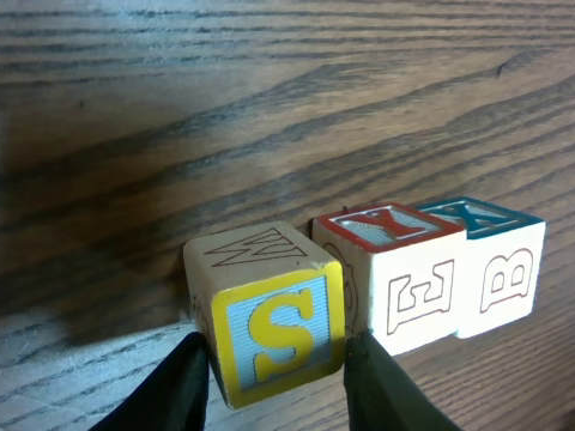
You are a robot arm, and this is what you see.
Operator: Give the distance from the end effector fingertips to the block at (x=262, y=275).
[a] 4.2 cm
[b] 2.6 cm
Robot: b
